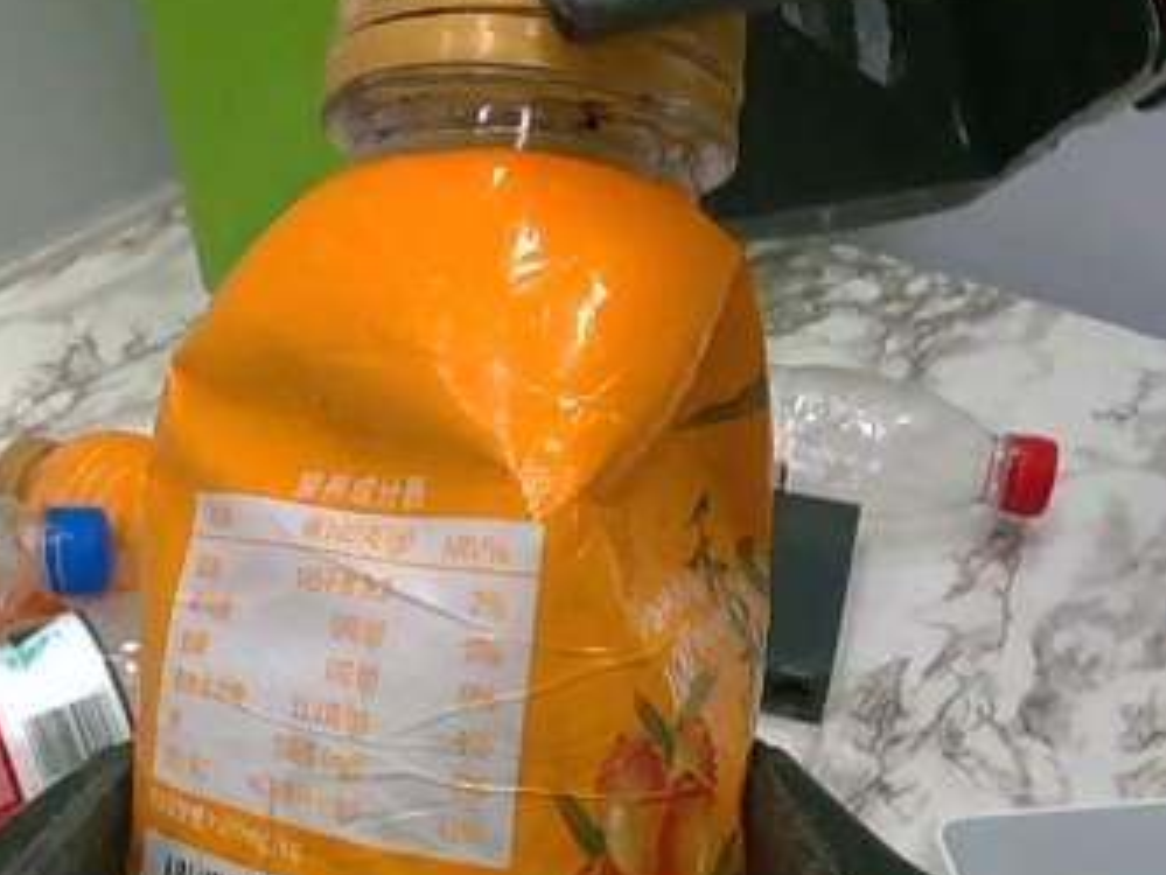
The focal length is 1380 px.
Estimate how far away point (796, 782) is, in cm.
13.0
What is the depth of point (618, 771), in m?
0.107
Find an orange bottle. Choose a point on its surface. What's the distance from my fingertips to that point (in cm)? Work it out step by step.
Where the fingertips would meet: at (443, 782), depth: about 14.9 cm
Orange bottle: at (460, 488), depth: about 10.6 cm
Forward = object depth - fingertip depth = 10.6 - 14.9 = -4.3 cm
Right of the fingertips: about 0.3 cm
Down from the fingertips: about -2.8 cm
Distance = sqrt(forward^2 + right^2 + down^2) = sqrt((-4.3)^2 + 0.3^2 + (-2.8)^2) = 5.1 cm
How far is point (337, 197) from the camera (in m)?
0.118
